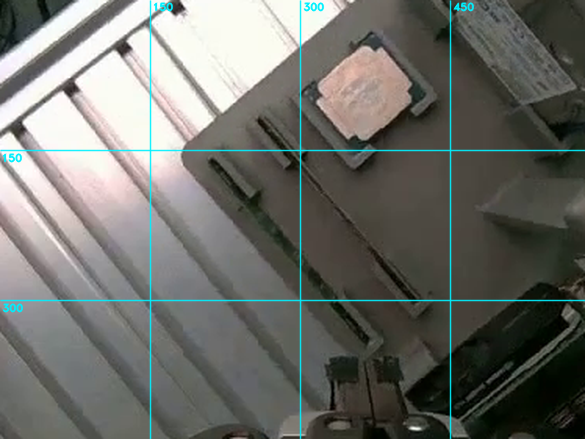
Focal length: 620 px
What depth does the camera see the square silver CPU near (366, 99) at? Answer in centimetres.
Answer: The camera is 34.2 centimeters from the square silver CPU near (366, 99).
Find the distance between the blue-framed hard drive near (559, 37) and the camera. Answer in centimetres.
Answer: About 23.9 centimeters.
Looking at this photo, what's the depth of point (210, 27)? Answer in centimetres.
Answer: Roughly 36.6 centimeters from the viewpoint.
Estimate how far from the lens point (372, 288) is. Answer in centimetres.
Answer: It's about 36.2 centimeters away.
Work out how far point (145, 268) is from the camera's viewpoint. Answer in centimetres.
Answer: Estimated at 37.9 centimeters.
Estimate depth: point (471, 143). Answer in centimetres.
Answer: 35.3 centimeters, roughly.
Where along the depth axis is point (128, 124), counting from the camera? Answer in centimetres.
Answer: It's 37.3 centimeters away.
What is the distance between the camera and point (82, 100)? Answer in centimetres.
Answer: The camera is 37.8 centimeters from point (82, 100).
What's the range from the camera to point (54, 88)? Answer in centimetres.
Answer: About 37.2 centimeters.
